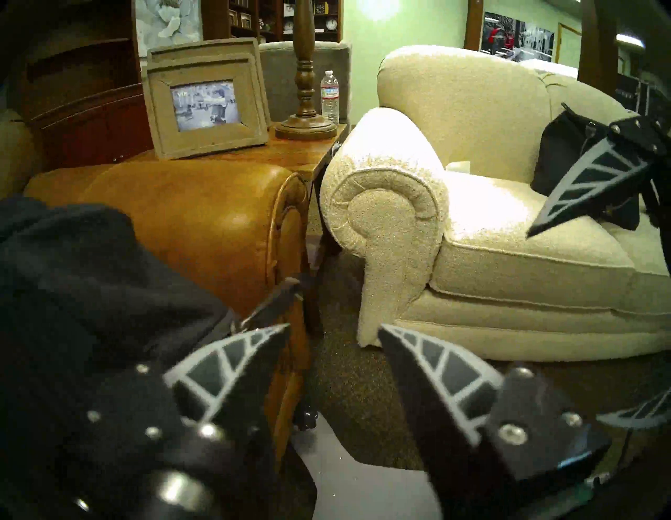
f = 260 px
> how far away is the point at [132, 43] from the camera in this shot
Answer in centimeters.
Roughly 117 cm from the viewpoint.
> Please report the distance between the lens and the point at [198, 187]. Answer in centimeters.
Maybe 34 cm.
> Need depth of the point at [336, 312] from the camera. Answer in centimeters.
That's 101 cm.
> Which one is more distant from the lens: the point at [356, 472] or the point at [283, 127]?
The point at [283, 127] is farther.
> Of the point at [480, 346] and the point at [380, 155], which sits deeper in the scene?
The point at [480, 346] is the more distant one.
